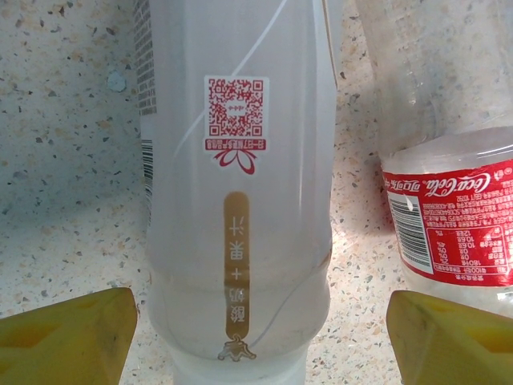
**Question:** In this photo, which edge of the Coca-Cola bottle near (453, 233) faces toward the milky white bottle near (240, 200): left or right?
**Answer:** left

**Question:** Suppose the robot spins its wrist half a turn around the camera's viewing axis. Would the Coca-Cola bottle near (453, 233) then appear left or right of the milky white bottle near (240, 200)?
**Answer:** left

